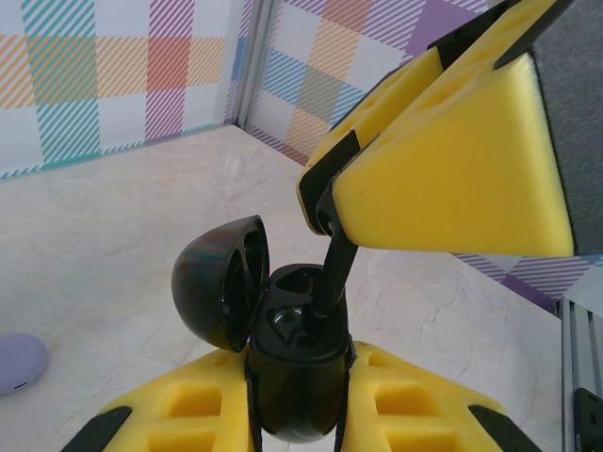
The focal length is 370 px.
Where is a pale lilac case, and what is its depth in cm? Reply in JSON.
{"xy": [19, 363], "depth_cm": 29.3}
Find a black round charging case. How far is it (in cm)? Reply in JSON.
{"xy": [294, 372], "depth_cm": 6.6}
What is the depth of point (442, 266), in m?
0.606
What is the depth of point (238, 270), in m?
0.079
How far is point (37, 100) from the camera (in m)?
0.484
